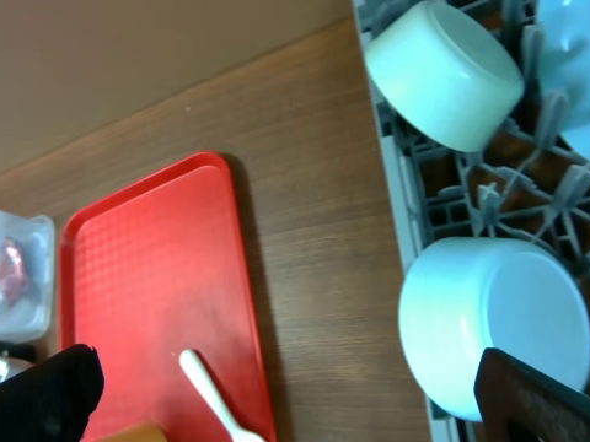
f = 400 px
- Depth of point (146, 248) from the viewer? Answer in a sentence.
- That's 50.2 centimetres.
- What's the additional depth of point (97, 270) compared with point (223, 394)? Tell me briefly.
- Close to 12.3 centimetres.
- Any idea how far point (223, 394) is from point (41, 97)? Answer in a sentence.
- I'd say 44.9 centimetres.
